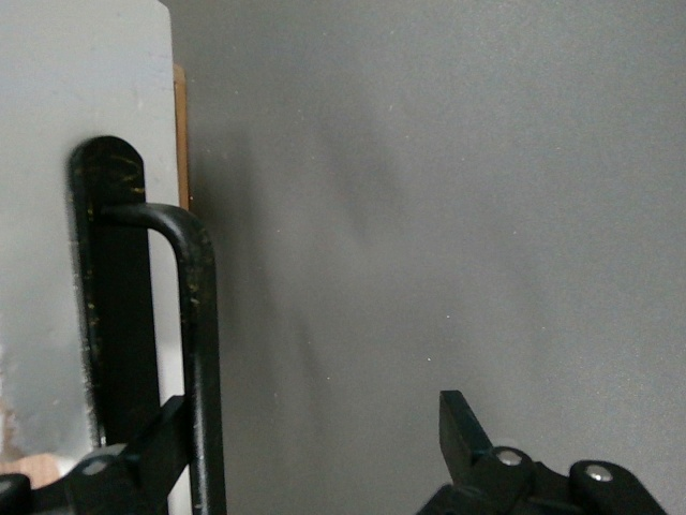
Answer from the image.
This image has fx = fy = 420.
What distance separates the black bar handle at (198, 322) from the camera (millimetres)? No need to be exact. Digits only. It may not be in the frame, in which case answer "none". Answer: 129
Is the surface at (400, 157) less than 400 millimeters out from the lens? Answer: yes
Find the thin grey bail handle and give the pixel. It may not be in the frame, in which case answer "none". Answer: none
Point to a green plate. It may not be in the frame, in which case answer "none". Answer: none
